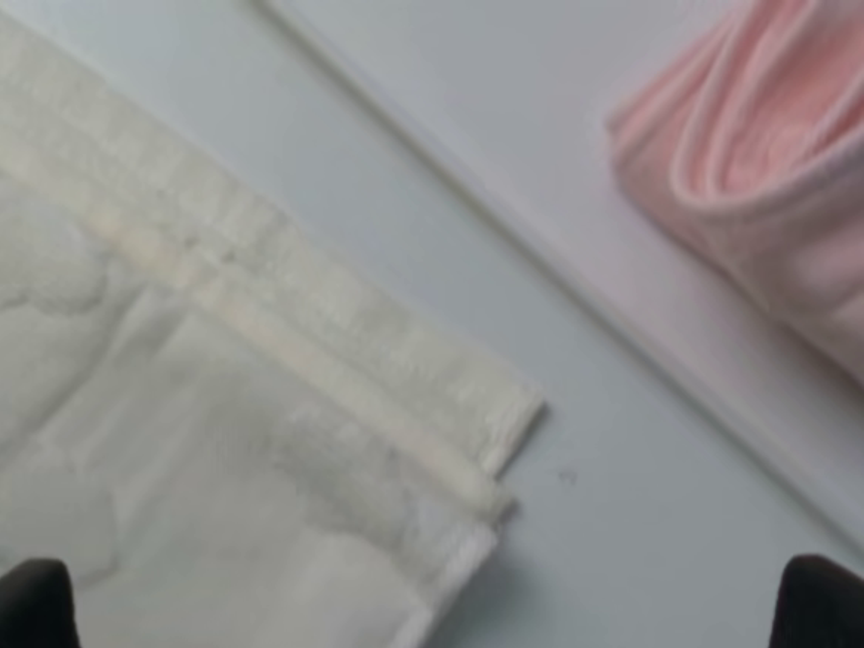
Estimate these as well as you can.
[request] how far forward along the approach axis is the cream towel at [213, 444] relative to the finger tips
Tell me briefly.
[reply] Looks like 9.7 centimetres.
[request] State the lateral offset of the cream towel at [213, 444] with respect to the gripper tips. Tell me briefly.
[reply] Maybe 4.8 centimetres to the left.
[request] The tray at [539, 150]: how far in front of the fingers, along the direction the hand points? Tell me briefly.
[reply] Around 14.6 centimetres to go.
[request] Could you tell me the side and height adjustment to line the gripper up with the tray at [539, 150]? Tell me briefly.
[reply] Just 3.6 centimetres to the right and 3.5 centimetres up.
